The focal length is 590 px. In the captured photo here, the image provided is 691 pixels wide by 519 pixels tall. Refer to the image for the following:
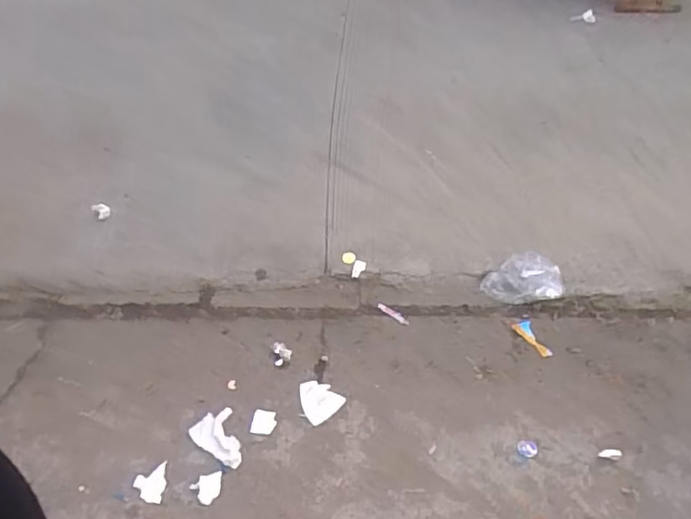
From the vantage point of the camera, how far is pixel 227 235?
220.2 centimetres

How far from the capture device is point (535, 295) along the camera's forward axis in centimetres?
186.0

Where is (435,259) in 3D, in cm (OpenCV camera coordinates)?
(31.2, 0.1, 205.2)

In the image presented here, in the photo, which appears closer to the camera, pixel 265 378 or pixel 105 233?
pixel 265 378

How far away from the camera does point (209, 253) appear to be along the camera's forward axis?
7.137ft

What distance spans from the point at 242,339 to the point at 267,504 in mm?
574

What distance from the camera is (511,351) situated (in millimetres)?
1756

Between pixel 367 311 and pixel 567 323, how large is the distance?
0.62 m

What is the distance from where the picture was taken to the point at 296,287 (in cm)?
202.8

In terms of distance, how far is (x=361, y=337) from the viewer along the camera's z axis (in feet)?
6.10

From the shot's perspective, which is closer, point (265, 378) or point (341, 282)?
point (265, 378)

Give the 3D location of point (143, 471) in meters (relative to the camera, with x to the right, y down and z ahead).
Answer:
(-0.502, 0.527, 1.470)

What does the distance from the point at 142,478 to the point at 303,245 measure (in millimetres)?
991

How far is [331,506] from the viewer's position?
1366mm

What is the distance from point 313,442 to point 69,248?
1245 millimetres

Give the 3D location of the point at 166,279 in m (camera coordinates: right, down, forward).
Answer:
(-0.641, 0.070, 2.120)

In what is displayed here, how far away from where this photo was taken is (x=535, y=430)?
1529mm

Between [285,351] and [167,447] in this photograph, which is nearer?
[167,447]

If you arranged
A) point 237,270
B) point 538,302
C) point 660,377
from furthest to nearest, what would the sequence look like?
point 237,270 > point 538,302 > point 660,377

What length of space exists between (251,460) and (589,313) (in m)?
1.11

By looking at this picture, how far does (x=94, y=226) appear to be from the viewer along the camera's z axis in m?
2.19

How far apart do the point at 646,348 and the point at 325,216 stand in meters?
1.15

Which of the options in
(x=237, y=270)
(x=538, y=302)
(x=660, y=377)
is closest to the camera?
(x=660, y=377)
